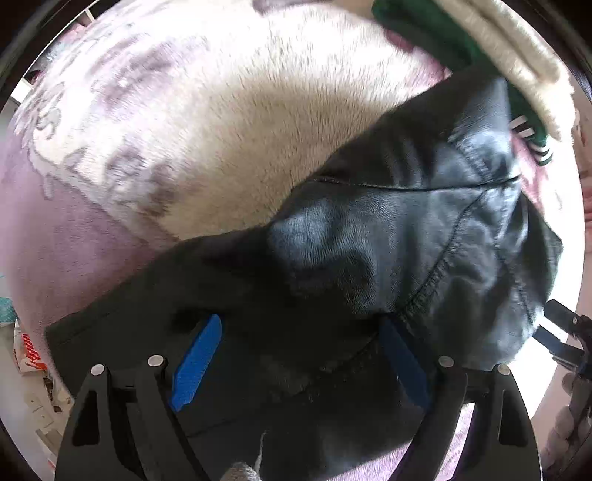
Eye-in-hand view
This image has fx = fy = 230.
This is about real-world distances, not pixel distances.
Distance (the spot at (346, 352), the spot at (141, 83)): 296 mm
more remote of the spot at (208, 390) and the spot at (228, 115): The spot at (228, 115)
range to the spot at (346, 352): 115 mm
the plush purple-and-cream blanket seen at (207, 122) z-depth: 151 mm
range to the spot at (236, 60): 156 mm
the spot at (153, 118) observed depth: 147 mm
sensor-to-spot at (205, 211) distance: 148 mm
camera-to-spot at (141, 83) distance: 145 mm
